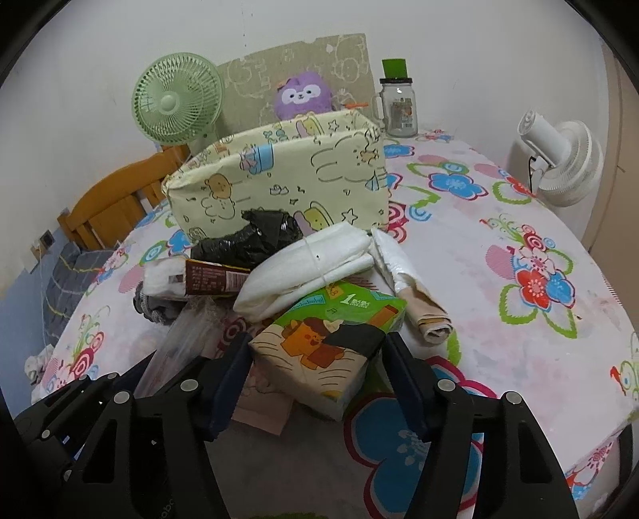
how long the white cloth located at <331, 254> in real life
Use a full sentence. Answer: Along its longest axis, the white cloth located at <331, 254> measures 9.1 cm.
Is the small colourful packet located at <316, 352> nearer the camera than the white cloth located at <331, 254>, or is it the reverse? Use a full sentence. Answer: Of the white cloth located at <331, 254> and the small colourful packet located at <316, 352>, the one nearer the lens is the small colourful packet.
